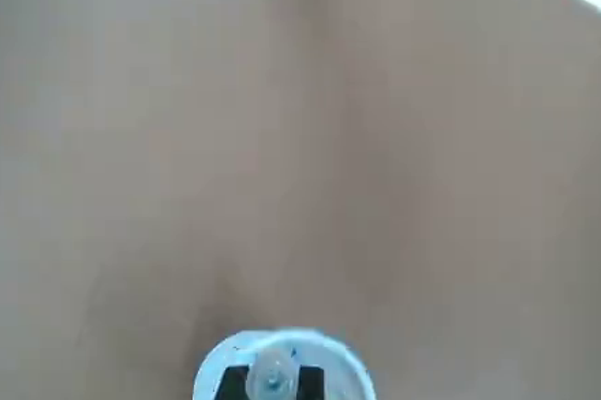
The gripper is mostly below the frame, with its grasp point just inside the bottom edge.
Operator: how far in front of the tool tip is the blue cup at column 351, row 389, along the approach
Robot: 5.9 cm
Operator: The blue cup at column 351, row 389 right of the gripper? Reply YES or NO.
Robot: YES
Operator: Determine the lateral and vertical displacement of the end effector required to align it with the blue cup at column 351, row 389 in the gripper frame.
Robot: right by 2.7 cm / down by 2.5 cm
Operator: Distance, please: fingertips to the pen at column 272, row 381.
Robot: 0.6 cm
